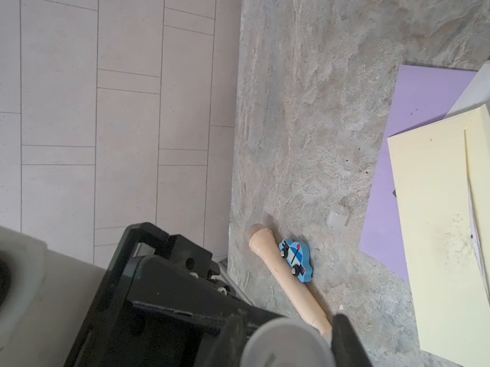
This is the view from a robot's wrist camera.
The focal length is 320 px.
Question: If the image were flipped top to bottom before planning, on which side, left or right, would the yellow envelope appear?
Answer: right

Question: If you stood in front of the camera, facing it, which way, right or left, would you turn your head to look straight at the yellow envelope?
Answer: left

